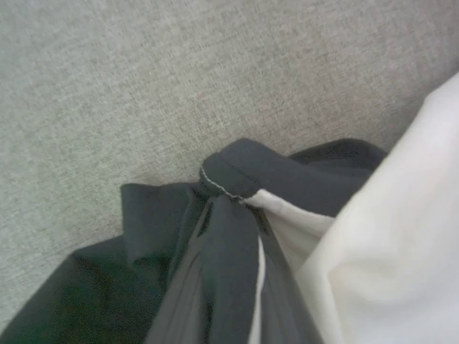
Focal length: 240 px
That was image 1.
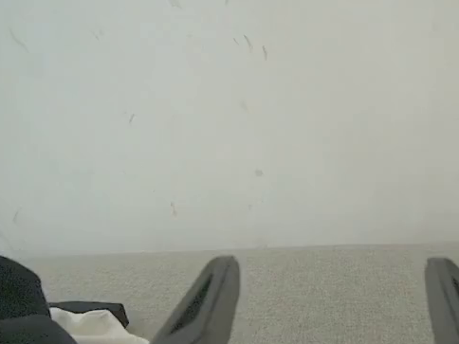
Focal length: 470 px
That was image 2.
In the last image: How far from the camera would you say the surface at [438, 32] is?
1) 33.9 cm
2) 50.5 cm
2

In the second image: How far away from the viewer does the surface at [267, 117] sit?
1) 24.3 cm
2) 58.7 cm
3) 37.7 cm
2

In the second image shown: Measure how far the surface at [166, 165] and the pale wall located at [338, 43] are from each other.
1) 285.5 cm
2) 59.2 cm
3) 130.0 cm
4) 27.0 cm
4

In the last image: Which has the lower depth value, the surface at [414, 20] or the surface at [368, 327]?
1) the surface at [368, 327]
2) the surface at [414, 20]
1

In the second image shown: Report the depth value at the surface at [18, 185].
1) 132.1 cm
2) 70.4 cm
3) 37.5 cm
2

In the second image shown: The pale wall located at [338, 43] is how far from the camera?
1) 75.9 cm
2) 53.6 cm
2

